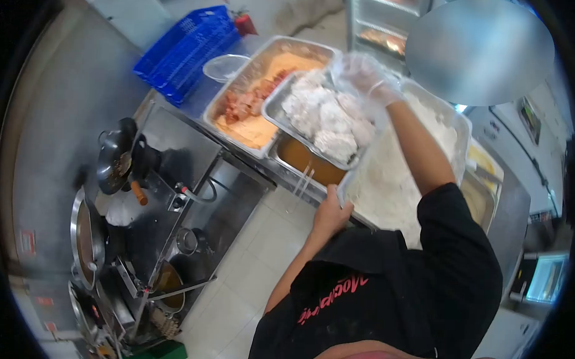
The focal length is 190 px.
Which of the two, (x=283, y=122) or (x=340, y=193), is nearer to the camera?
(x=340, y=193)

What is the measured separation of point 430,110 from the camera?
0.543 meters

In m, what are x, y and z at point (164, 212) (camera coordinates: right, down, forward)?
(-0.581, 0.153, 0.767)

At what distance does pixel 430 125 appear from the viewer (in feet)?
1.856

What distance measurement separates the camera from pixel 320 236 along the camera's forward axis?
17.17 inches

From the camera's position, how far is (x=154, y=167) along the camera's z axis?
0.775 meters

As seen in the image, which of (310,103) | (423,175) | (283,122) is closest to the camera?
(423,175)

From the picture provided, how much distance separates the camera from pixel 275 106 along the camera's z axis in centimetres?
54.5

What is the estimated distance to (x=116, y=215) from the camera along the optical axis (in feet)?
2.745

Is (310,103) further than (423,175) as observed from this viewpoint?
Yes

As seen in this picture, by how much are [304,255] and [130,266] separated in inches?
41.65

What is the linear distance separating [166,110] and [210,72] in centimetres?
44.8

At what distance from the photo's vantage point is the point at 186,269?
1.334 metres

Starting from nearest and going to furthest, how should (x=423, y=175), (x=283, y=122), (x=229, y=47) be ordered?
(x=423, y=175), (x=283, y=122), (x=229, y=47)

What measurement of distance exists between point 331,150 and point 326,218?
0.567 feet

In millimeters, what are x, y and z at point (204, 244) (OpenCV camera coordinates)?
(-693, 546, 1438)

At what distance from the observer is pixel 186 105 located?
0.924 meters

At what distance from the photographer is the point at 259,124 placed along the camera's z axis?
0.696m

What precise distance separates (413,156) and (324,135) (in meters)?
0.237

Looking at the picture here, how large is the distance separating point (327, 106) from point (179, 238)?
1561 mm

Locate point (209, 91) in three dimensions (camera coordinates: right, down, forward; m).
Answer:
(-0.410, -0.464, 0.878)

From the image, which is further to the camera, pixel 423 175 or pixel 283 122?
pixel 283 122

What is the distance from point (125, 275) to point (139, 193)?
582 millimetres
